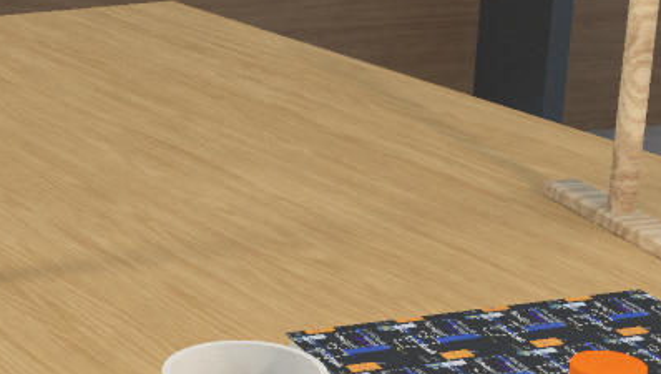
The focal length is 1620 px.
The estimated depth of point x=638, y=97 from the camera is 44.3 inches.
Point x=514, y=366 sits 33.3 inches from the camera.
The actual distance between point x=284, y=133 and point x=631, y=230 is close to 13.9 inches.
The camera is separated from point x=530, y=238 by 44.2 inches.
